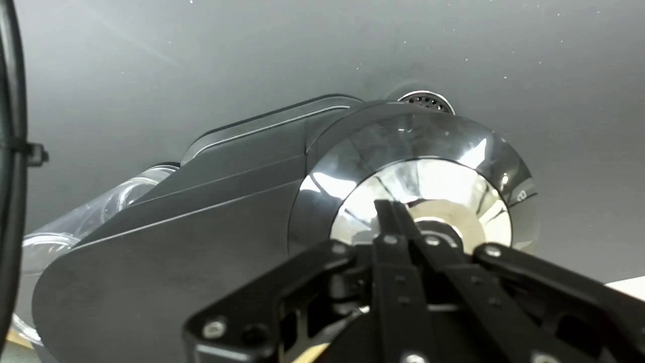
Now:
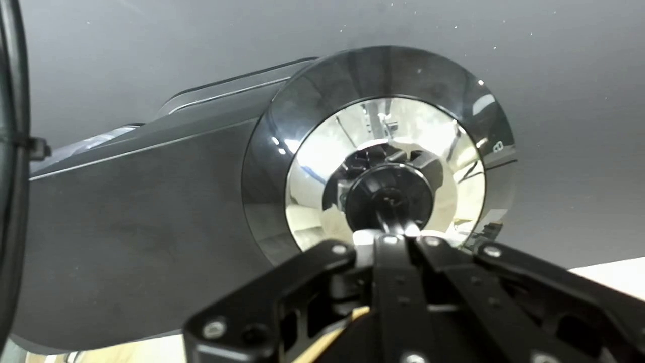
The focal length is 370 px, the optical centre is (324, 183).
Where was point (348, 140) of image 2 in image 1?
[389, 197]
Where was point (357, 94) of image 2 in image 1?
[392, 157]
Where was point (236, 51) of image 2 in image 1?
[259, 92]
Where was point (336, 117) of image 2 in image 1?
[375, 177]
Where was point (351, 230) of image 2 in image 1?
hidden
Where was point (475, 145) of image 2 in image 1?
[502, 197]
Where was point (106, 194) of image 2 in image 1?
[166, 250]
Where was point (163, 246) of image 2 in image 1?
[216, 295]
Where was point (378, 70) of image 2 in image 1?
[410, 134]
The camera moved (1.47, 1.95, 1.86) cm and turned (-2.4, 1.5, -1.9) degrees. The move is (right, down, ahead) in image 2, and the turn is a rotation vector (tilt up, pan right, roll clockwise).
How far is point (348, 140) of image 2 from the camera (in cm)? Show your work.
Match in image 1: (389, 197)
Lens distortion: small
Corrected for the turn = (389, 197) rotated by (2.4, -1.5, 1.9) degrees = (379, 183)
Shift in y = 183 - 140 = 43 px
Pixels from centre = 183 - 183 = 0 px
Depth = (focal length × move down - pixels from centre × move ahead) / shift = (370 × 1.95 - 0 × 1.86) / 43 = (721.5 - 0) / 43 = 721.5 / 43 = 16.8 cm
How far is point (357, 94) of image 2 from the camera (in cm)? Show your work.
Match in image 1: (392, 157)
Lens distortion: small
Corrected for the turn = (392, 157) rotated by (2.4, -1.5, 1.9) degrees = (383, 144)
Shift in y = 144 - 94 = 50 px
Pixels from centre = 144 - 183 = -39 px
Depth = (focal length × move down - pixels from centre × move ahead) / shift = (370 × 1.95 - (-39) × 1.86) / 50 = (721.5 - (-72.54)) / 50 = 794.04 / 50 = 15.9 cm
